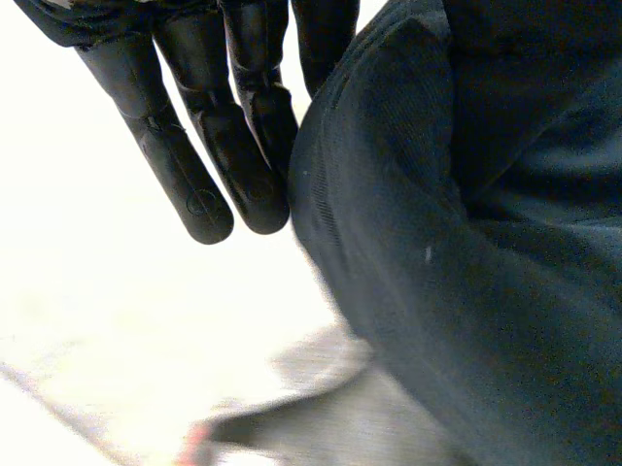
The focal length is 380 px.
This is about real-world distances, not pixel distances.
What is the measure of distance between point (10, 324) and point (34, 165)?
0.771 ft

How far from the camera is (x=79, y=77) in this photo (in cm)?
55.2

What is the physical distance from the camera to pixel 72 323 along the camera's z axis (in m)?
0.570

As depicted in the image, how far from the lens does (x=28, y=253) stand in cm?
55.1

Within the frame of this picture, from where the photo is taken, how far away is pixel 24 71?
535 mm

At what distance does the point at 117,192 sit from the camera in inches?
22.63

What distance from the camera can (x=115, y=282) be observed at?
22.86 inches

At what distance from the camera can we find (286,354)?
25.31 inches

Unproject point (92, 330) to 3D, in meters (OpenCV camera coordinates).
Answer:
(-0.334, 0.144, 0.577)

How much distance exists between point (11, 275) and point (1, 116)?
22.6 centimetres

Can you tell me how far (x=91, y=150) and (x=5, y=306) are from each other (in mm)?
258

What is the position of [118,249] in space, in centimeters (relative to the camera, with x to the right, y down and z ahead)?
(-29.6, 2.0, 57.9)

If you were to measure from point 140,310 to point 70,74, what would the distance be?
0.363m

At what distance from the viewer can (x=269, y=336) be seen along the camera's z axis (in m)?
0.640

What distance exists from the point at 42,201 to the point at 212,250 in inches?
9.94

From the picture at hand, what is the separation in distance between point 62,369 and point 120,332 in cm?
9.8

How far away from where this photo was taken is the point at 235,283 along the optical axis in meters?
0.624

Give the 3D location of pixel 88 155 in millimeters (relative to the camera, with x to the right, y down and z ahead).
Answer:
(-331, -120, 562)
